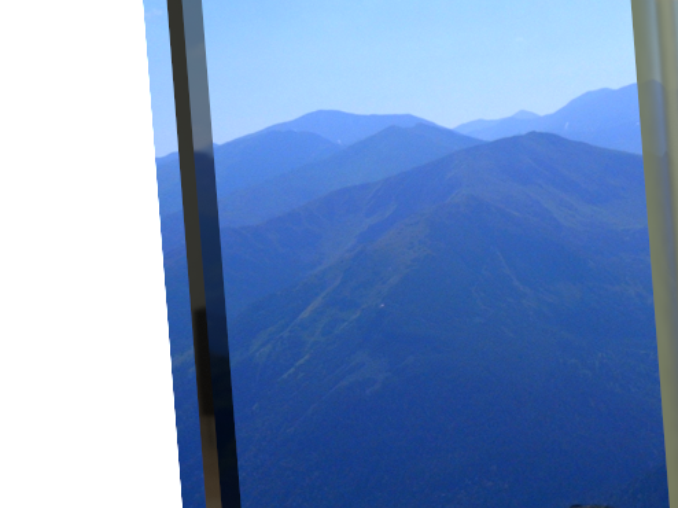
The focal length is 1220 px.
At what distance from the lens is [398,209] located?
29.8 ft

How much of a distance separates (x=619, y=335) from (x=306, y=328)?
222 centimetres

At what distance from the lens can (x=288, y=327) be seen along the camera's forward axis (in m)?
9.19

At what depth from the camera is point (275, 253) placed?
30.1ft

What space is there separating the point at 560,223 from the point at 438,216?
86 centimetres

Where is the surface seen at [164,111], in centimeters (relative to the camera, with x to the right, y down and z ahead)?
(-131, -106, 902)

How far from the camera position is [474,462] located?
9074 mm

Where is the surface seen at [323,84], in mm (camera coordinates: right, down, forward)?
(-122, -1268, 9122)

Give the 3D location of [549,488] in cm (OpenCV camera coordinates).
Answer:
(148, 167, 895)

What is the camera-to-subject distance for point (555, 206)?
883 cm

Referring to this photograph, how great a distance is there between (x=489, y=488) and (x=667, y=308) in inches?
268

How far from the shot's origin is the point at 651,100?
243cm

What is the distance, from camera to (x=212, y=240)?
3018 millimetres

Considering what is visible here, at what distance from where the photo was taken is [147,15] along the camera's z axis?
29.4 ft

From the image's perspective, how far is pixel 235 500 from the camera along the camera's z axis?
3054mm

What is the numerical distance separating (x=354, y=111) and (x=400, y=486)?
2804mm

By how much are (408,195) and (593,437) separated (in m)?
2.14

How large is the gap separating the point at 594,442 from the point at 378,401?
155 cm
